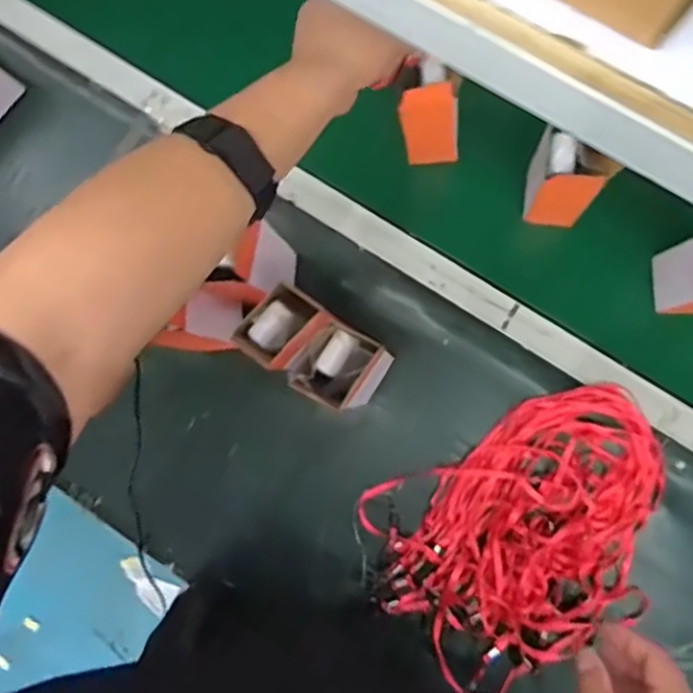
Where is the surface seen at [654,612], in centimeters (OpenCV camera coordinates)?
(32.5, 27.1, 71.9)

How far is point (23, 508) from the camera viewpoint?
312 mm

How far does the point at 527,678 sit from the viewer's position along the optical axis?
2.343ft

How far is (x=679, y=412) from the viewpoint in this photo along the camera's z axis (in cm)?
70.6

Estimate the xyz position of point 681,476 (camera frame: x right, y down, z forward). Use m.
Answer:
(0.362, 0.135, 0.710)

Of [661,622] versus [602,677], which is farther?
[661,622]

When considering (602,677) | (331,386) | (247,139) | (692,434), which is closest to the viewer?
(247,139)

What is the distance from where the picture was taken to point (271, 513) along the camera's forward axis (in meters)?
0.778

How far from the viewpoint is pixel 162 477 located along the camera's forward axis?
2.557ft

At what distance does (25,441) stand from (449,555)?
512 mm

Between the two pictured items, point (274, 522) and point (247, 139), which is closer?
point (247, 139)

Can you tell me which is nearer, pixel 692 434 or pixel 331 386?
pixel 331 386

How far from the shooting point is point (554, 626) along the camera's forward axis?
2.298 ft

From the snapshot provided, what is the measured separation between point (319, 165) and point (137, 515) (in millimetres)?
435

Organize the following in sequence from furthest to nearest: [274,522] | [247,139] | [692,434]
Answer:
[274,522], [692,434], [247,139]

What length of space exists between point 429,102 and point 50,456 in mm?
438

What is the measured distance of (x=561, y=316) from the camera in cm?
79.2

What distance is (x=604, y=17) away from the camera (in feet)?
0.666

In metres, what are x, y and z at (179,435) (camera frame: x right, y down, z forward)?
(-0.181, 0.090, 0.779)

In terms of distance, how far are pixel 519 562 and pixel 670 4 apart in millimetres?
613

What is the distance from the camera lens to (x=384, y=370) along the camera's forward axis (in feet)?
2.489

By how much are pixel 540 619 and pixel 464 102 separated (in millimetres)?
560

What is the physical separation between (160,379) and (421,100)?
16.55 inches
